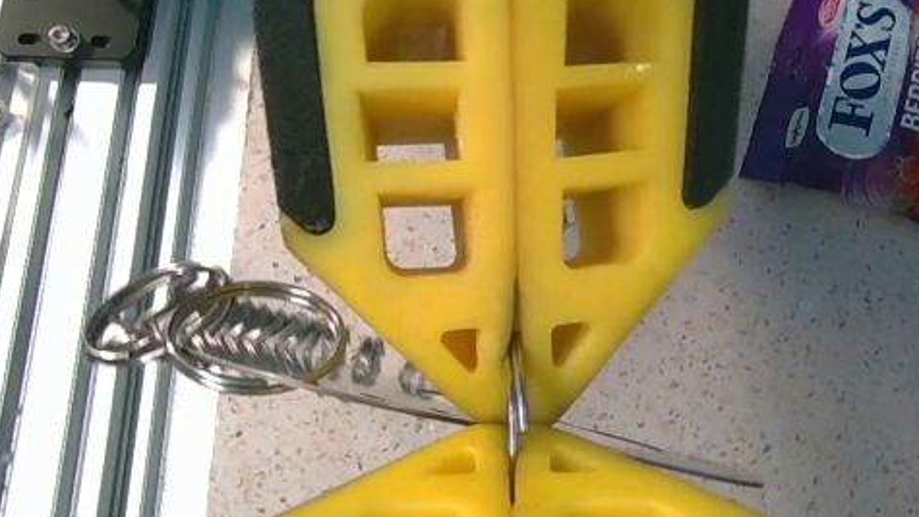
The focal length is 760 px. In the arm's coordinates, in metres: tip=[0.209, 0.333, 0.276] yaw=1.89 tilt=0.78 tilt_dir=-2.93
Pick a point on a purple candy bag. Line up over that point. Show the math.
Purple candy bag: pixel (916, 117)
Where the gripper would land: (449, 437)
Gap right in the image: about 0.229 m
Gap up in the image: about 0.150 m
Image right, in the arm's axes = (cos(yaw), sin(yaw)) = (cos(1.89), sin(1.89)) = (-0.314, 0.949)
Image up, in the arm's axes = (-sin(yaw), cos(yaw)) = (-0.949, -0.314)
Move = gap right * image right + gap up * image up = 0.229 * (-0.314, 0.949) + 0.150 * (-0.949, -0.314) = (-0.214, 0.170) m
New position = tip + move = (0.209, 0.333) + (-0.214, 0.170) = (-0.005, 0.503) m
Distance to move = sqrt((-0.214)^2 + 0.170^2) = 0.273 m
Lined up before moving (within 0.02 m)? 0.273 >= 0.02, so no
